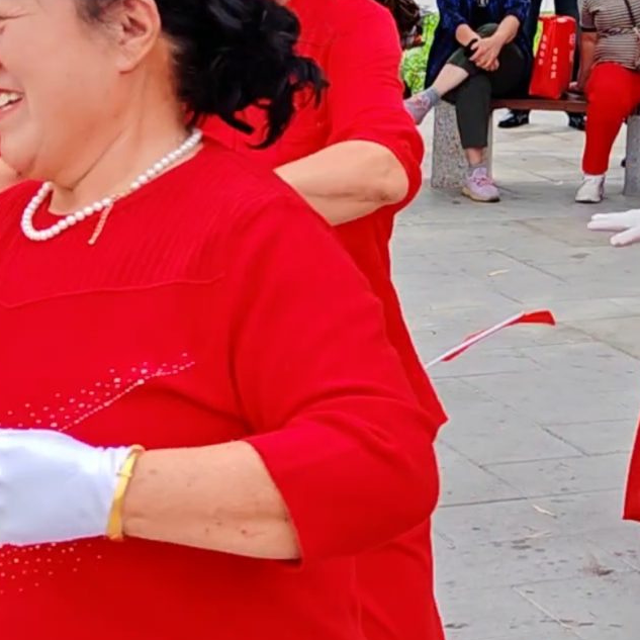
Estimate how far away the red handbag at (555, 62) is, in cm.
1092.2
